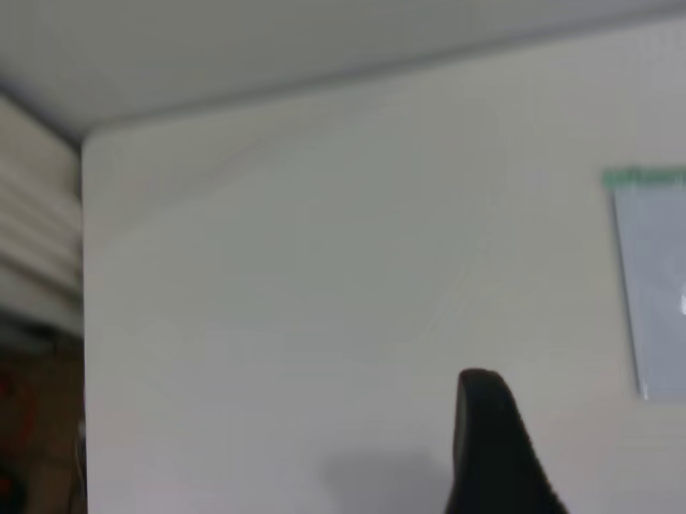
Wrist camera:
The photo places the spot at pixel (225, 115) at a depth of 76.9 cm.
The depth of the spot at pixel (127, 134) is 77.9 cm.
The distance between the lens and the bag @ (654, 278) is 64.7 cm.
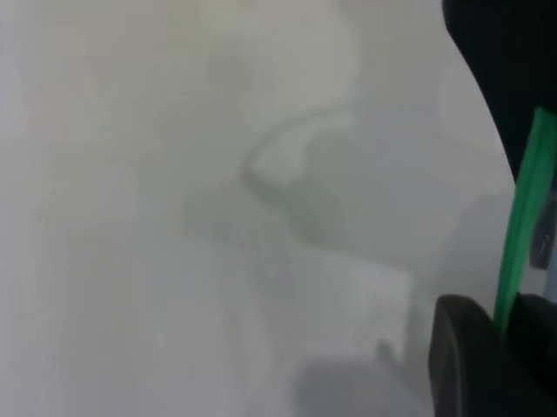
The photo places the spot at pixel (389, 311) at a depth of 26.6 cm.
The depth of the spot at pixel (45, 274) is 29.8 cm.
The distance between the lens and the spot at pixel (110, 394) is 27.4 cm.
